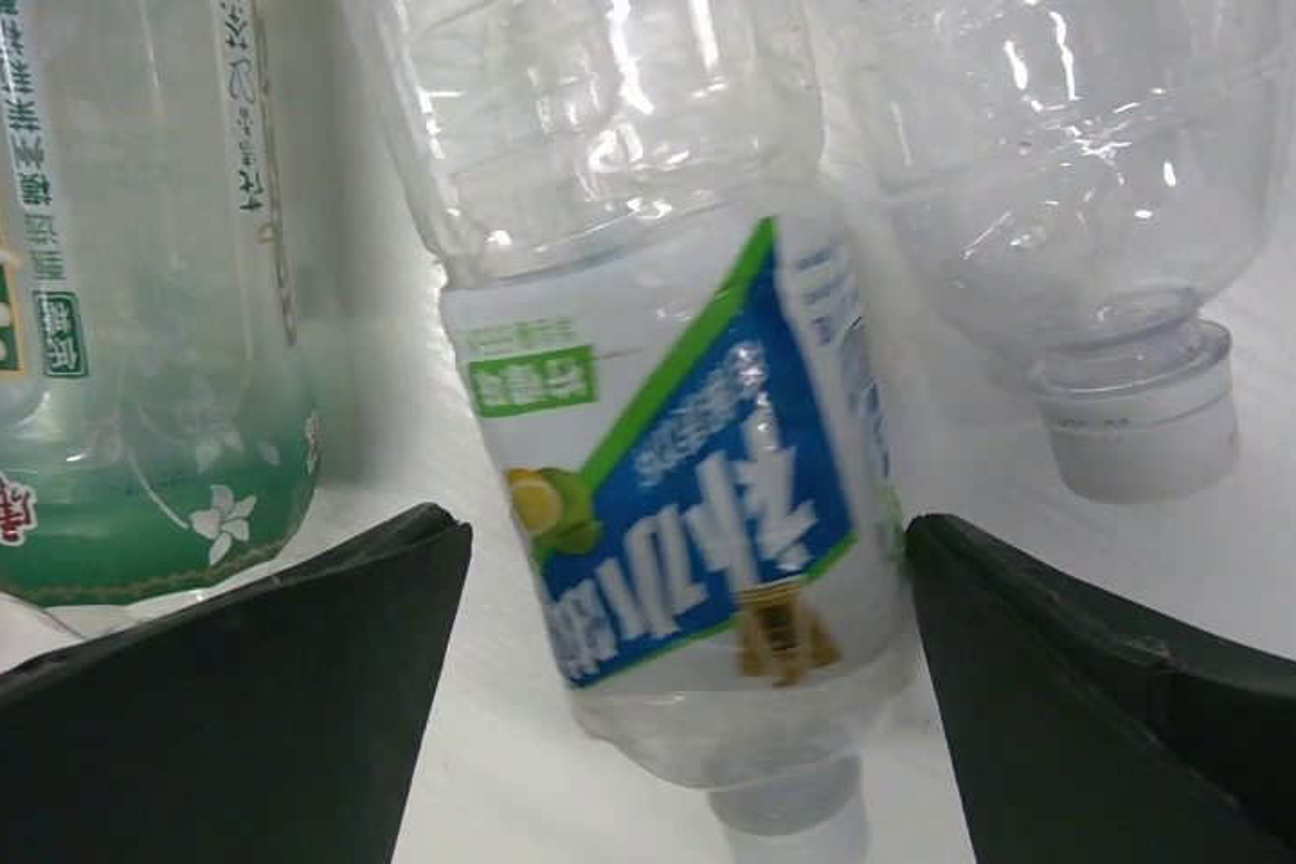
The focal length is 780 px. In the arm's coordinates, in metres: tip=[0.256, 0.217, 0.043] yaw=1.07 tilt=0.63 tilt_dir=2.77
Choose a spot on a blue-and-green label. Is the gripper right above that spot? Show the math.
Blue-and-green label: at (693, 452)
Going straight down, the gripper lands at: (681, 523)
Gap right in the image ≈ 0.004 m
Gap up in the image ≈ 0.024 m
Image right, in the arm's axes = (cos(yaw), sin(yaw)) = (cos(1.07), sin(1.07)) = (0.480, 0.877)
Image up, in the arm's axes = (-sin(yaw), cos(yaw)) = (-0.877, 0.480)
Move = gap right × image right + gap up × image up = 0.004 × (0.480, 0.877) + 0.024 × (-0.877, 0.480) = (-0.019, 0.015) m
Goal = tip + move = (0.256, 0.217) + (-0.019, 0.015) = (0.237, 0.232) m
Distance to move = √((-0.019)² + 0.015²) = 0.024 m
Lined up (within 0.02 m)? 0.024 ≥ 0.02, so no
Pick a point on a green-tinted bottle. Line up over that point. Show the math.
Green-tinted bottle: at (119, 324)
Going straight down, the gripper lands at: (681, 523)
Gap right in the image ≈ -0.093 m
Gap up in the image ≈ 0.038 m
Image right, in the arm's axes = (cos(yaw), sin(yaw)) = (cos(1.07), sin(1.07)) = (0.480, 0.877)
Image up, in the arm's axes = (-sin(yaw), cos(yaw)) = (-0.877, 0.480)
Move = gap right × image right + gap up × image up = -0.093 × (0.480, 0.877) + 0.038 × (-0.877, 0.480) = (-0.078, -0.063) m
Goal = tip + move = (0.256, 0.217) + (-0.078, -0.063) = (0.178, 0.154) m
Distance to move = √((-0.078)² + (-0.063)²) = 0.100 m
Already lined up (within 0.02 m)? 0.100 ≥ 0.02, so no
